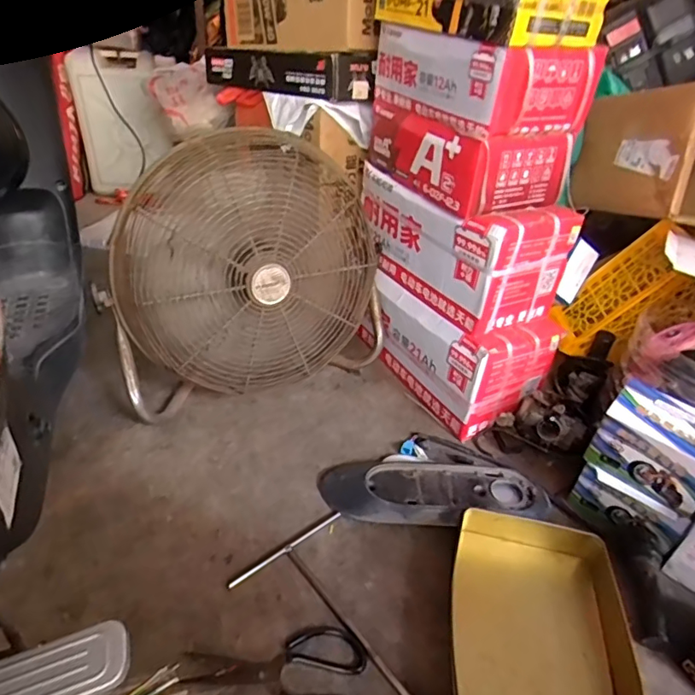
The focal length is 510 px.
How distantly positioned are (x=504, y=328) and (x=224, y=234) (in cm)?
52.0

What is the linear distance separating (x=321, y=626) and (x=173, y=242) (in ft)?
1.883

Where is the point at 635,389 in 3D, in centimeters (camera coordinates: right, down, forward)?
(45.1, 6.6, 80.2)

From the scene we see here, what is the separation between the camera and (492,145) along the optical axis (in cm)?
77.3

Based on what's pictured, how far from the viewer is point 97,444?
0.895m

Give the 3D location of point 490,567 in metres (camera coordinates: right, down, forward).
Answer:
(0.211, 0.325, 0.758)

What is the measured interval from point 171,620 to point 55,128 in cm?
79.9

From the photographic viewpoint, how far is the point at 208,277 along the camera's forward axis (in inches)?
31.83

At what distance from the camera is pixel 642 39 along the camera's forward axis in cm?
136.9

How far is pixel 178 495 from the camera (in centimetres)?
81.8

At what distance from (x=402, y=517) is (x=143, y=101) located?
1601 mm

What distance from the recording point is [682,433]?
0.746 m

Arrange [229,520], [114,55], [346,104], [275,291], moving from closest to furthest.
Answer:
1. [229,520]
2. [275,291]
3. [346,104]
4. [114,55]

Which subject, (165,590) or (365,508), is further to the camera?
(365,508)

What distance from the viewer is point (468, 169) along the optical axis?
0.803 metres

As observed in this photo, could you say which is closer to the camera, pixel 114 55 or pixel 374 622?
pixel 374 622

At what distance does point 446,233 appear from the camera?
0.894 m

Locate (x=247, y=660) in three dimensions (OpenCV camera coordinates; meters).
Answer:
(-0.122, 0.381, 0.624)

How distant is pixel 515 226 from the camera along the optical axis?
2.709 ft

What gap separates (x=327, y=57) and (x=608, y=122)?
53.6cm

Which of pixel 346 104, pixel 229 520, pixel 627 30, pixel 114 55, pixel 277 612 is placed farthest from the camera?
pixel 114 55

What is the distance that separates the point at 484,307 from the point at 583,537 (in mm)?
389

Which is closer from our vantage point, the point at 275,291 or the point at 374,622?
the point at 374,622
